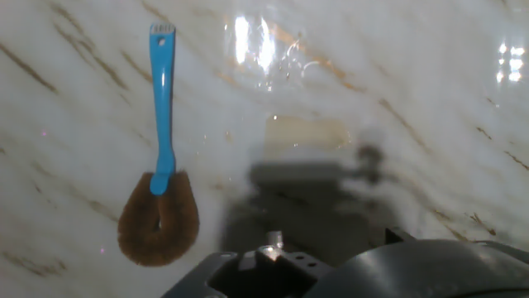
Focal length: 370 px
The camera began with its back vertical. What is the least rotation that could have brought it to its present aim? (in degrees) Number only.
83

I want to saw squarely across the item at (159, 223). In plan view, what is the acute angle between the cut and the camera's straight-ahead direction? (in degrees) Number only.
88

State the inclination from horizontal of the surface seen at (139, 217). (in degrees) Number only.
4

